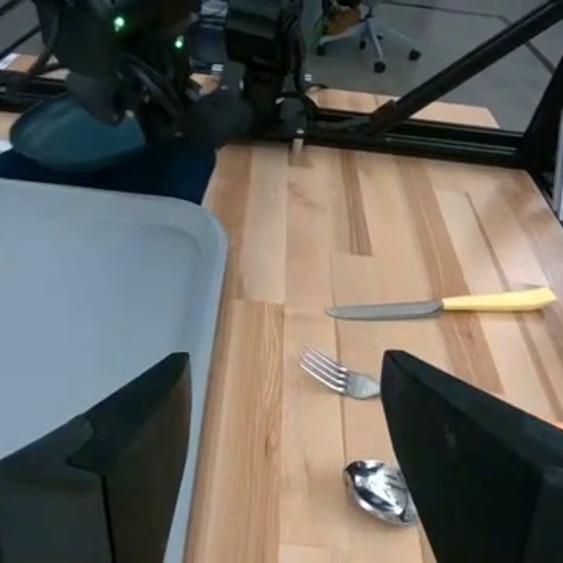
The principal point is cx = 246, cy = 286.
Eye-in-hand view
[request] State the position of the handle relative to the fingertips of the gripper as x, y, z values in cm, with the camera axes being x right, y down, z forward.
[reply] (25.3, -0.7, 35.9)
